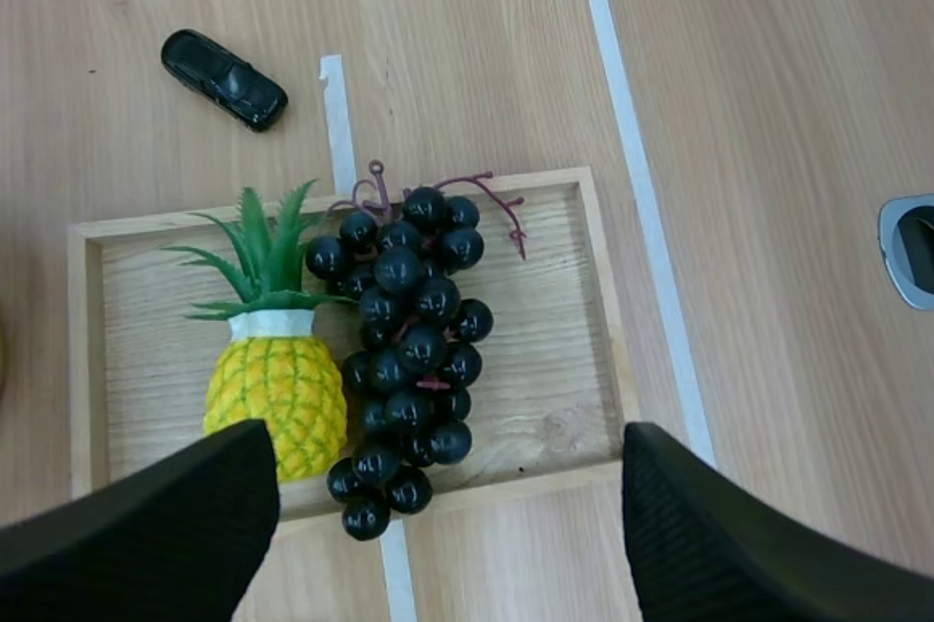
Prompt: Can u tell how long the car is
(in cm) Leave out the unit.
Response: 7.0

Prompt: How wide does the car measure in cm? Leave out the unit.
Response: 2.7

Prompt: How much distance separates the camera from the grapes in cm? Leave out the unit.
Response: 26.8

